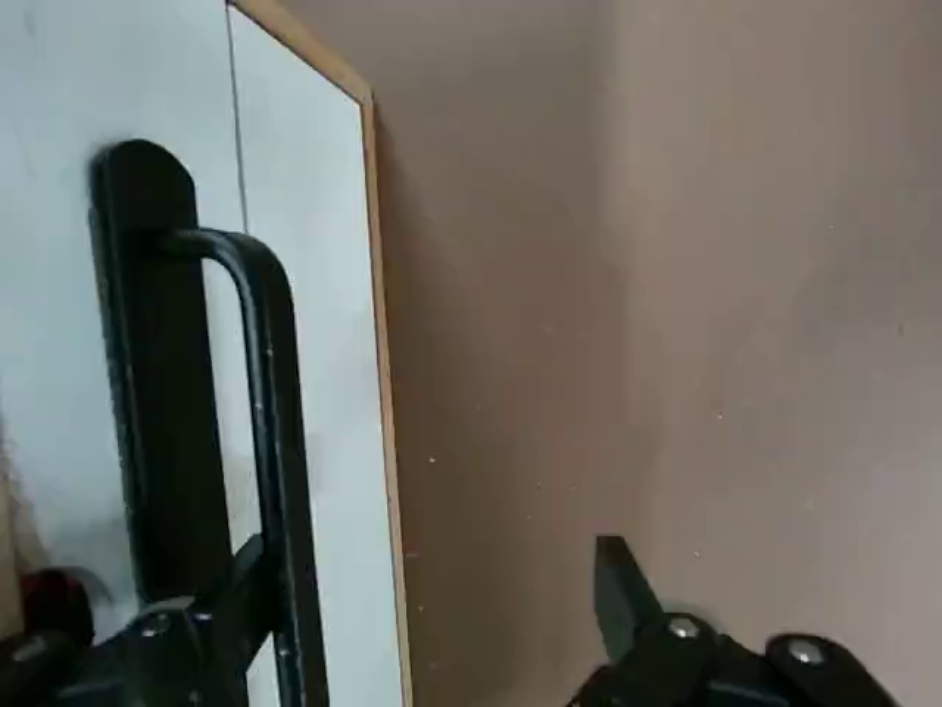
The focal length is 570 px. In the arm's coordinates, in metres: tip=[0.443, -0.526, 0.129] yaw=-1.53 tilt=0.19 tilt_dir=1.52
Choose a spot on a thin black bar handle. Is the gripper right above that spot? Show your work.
Thin black bar handle: at (250, 261)
Spot straight below the gripper: (511, 435)
Gap right in the picture ≈ -0.031 m
Gap up in the picture ≈ 0.075 m
Picture right, in the arm's axes = (cos(yaw), sin(yaw)) = (cos(-1.53), sin(-1.53)) = (0.041, -0.999)
Picture up, in the arm's axes = (-sin(yaw), cos(yaw)) = (0.999, 0.041)
Move = gap right × picture right + gap up × picture up = -0.031 × (0.041, -0.999) + 0.075 × (0.999, 0.041) = (0.074, 0.034) m
Goal = tip + move = (0.443, -0.526) + (0.074, 0.034) = (0.517, -0.492) m
Distance to move = √(0.074² + 0.034²) = 0.081 m
Lined up (within 0.02 m)? 0.081 ≥ 0.02, so no
